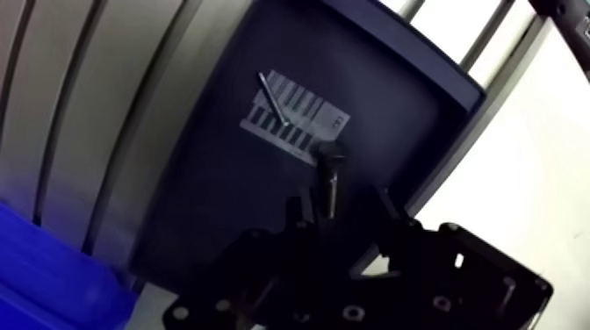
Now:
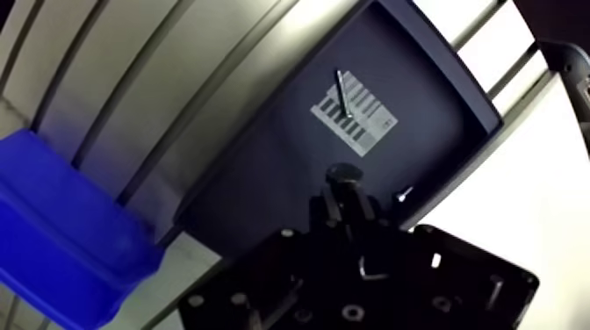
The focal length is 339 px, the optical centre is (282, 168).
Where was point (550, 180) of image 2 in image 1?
[561, 148]
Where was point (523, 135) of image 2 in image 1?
[519, 102]
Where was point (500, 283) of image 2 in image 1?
on the gripper
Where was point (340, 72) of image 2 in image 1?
[262, 74]
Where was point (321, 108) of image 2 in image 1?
[252, 121]
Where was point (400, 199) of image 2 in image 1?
hidden
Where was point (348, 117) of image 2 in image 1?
[286, 125]
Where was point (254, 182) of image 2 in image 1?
[202, 213]
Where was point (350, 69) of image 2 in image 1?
[276, 68]
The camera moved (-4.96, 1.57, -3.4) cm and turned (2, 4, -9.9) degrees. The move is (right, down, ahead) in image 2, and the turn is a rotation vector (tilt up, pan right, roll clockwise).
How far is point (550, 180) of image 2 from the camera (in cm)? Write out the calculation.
In image 1: (561, 148)
Lens distortion: too large to triangulate
Depth ~ 23.5 cm
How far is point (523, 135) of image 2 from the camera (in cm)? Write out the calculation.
In image 1: (519, 102)
Lens distortion: too large to triangulate
Depth ~ 21.7 cm
